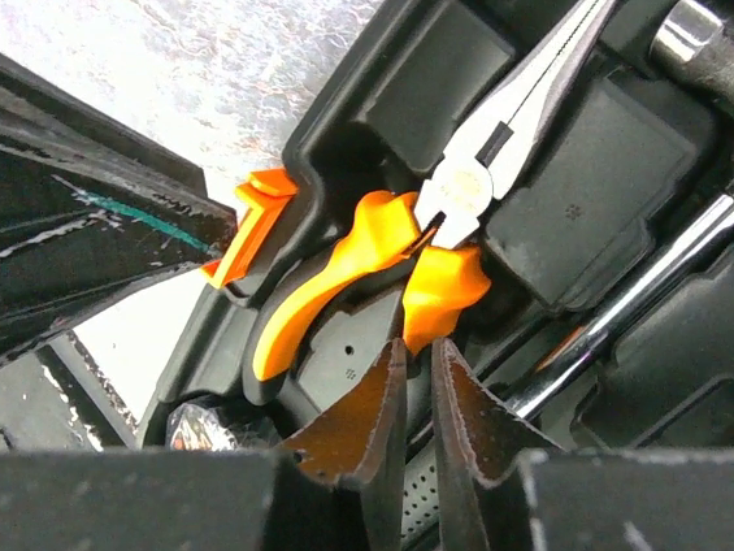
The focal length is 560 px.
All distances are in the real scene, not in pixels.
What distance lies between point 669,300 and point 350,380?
95mm

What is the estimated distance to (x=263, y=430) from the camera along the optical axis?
19.5cm

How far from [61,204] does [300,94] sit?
0.099 m

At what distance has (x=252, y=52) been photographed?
0.211 meters

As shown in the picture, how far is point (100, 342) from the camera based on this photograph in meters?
0.289

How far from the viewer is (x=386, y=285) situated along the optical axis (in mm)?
163

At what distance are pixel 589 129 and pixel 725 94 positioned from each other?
1.07 inches

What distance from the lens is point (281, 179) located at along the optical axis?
0.520ft

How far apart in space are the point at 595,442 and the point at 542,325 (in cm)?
3.4

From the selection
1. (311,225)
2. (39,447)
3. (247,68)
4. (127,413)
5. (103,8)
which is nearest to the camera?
(311,225)

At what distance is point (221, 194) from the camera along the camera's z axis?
22.9cm

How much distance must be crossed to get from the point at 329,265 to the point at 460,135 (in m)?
0.051

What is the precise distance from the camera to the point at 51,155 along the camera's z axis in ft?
0.377

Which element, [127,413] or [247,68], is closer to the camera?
[247,68]

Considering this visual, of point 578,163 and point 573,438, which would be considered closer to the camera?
point 578,163

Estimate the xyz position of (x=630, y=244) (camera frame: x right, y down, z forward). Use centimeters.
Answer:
(5.7, -0.7, 11.6)

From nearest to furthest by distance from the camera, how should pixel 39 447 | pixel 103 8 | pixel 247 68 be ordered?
pixel 247 68 → pixel 103 8 → pixel 39 447

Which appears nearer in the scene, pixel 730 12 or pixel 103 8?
pixel 730 12

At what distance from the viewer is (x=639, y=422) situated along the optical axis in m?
0.120

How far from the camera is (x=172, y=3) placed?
0.233 m

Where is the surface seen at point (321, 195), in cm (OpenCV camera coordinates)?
(-1.2, -2.2, 15.7)

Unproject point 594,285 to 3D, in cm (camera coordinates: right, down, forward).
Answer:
(5.1, 0.2, 12.1)

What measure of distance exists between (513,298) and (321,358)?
0.211ft
